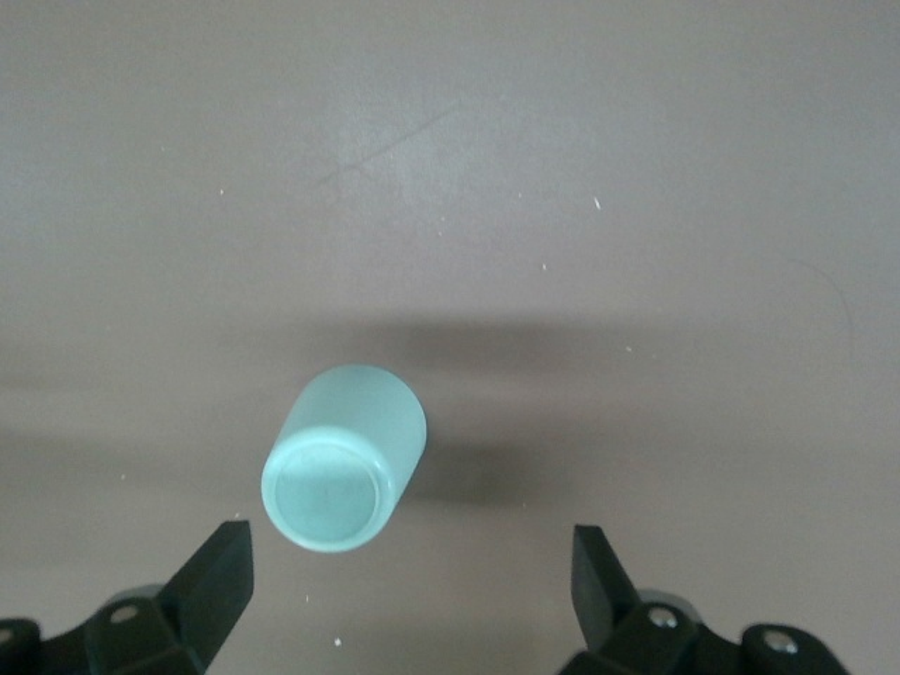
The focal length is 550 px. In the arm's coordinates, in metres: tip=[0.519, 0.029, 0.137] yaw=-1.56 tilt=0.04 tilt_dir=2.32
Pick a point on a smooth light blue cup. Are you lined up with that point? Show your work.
Smooth light blue cup: pixel (348, 449)
Where the gripper would land: (438, 411)
Offset right in the picture ~ -0.033 m
Offset up in the picture ~ 0.007 m (measured parallel to the ground, though from here the point appears below the landing spot)
Picture right, in the arm's axes = (cos(yaw), sin(yaw)) = (cos(-1.56), sin(-1.56)) = (0.011, -1.000)
Picture up, in the arm's axes = (-sin(yaw), cos(yaw)) = (1.000, 0.011)
Move = offset right * picture right + offset up * picture up = -0.033 * (0.011, -1.000) + 0.007 * (1.000, 0.011) = (0.007, 0.033) m
Target = tip + move = (0.519, 0.029) + (0.007, 0.033) = (0.526, 0.062) m
Length of the move = sqrt(0.007**2 + 0.033**2) = 0.034 m
Lined up (within 0.02 m)? 0.034 >= 0.02, so no
